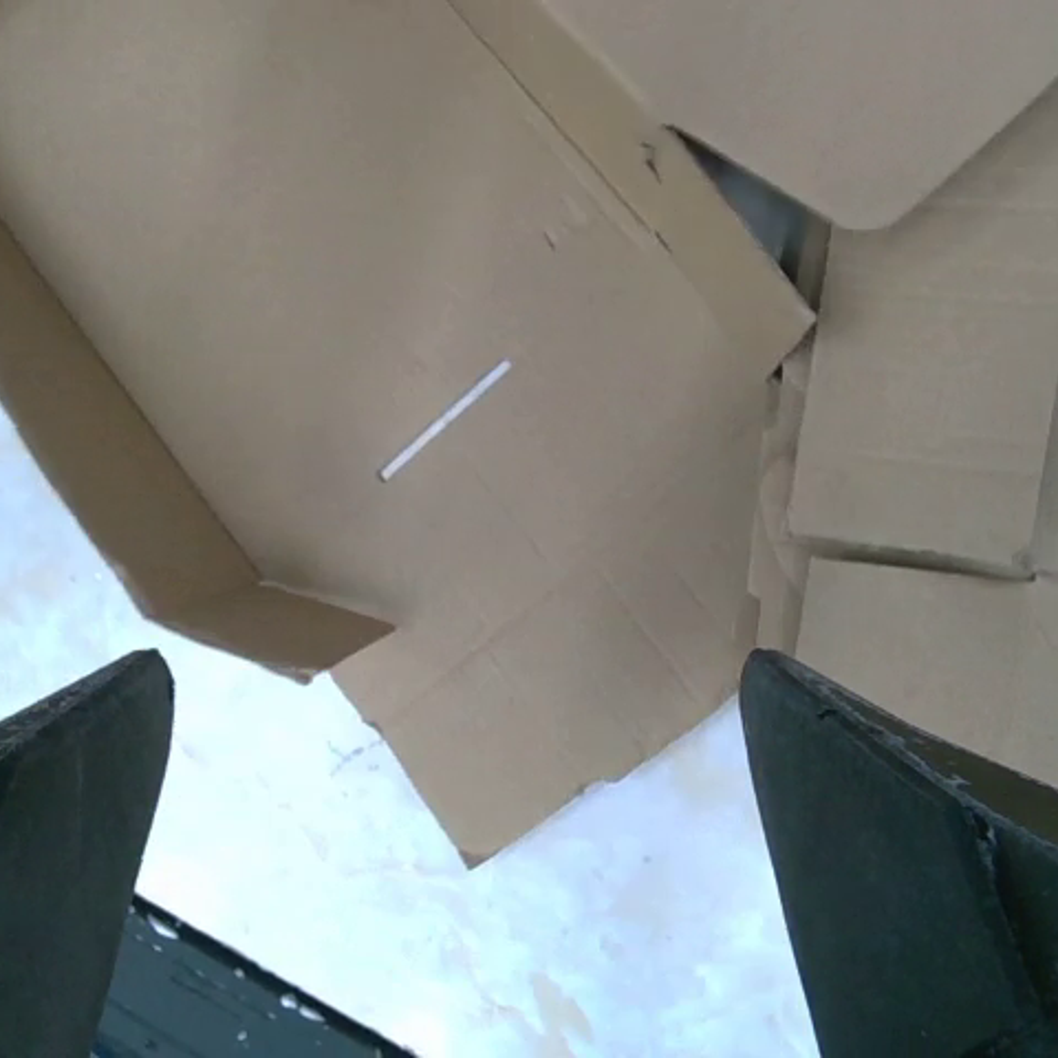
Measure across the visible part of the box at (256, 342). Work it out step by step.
True size ≈ 20.9 cm
Endpoints: (57, 486), (615, 84)
Apparent size = √((615 − 57)² + (486 − 84)²) = 688 px
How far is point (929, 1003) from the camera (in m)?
0.089
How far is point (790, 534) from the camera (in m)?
0.262
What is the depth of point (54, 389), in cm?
32.8
